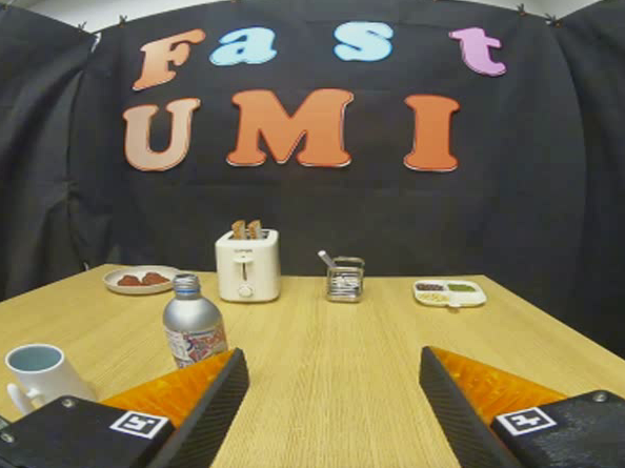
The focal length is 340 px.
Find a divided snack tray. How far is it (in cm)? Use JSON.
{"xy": [450, 293], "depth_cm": 78.1}
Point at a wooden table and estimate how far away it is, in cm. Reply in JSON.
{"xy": [336, 411], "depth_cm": 36.8}
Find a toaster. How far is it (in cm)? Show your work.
Position in the image: (247, 264)
Edge pixels: (217, 268), (279, 264)
Apparent size = √((279 − 217)² + (268 − 264)²) = 62 px
Physical size ≈ 14.8 cm
Depth = focal length × physical size / apparent size = 340 × 14.8 / 62 = 81.2 cm
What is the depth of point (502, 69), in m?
0.912
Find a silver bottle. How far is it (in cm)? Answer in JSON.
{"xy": [192, 323], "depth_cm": 36.0}
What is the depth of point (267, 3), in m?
0.966
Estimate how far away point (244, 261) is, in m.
0.759
